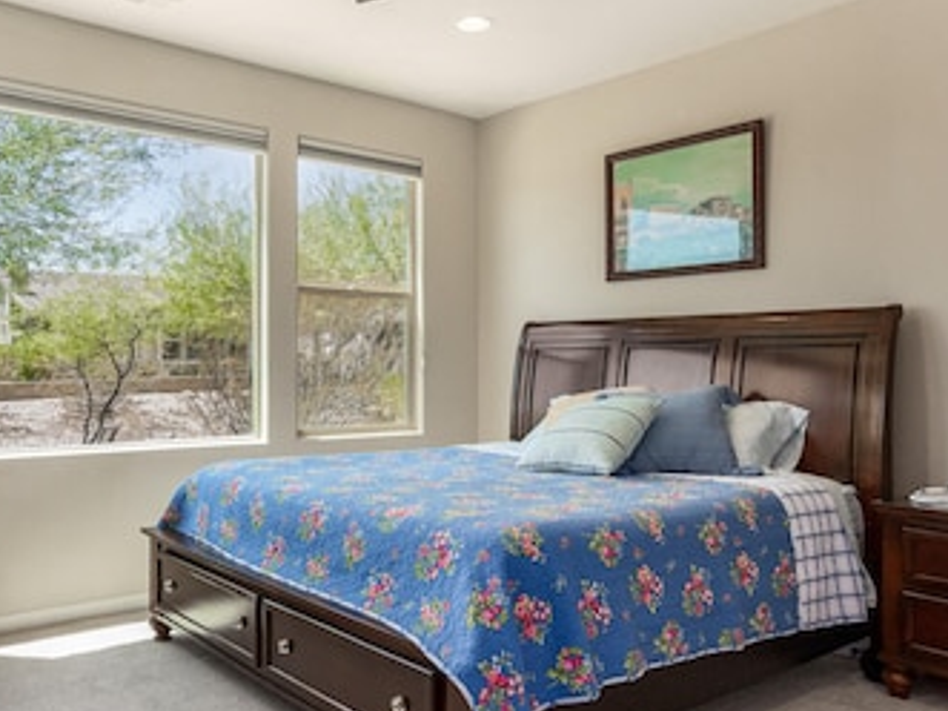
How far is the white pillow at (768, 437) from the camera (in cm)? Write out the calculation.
Opposite edges: (728, 428), (808, 428)
Actual size ≈ 33.0 cm
Apparent size = 808 - 728 = 80 px
Focal length ≈ 870 px
Distance = focal length * actual size / apparent size = 870 * 33.0 / 80 = 358.9 cm
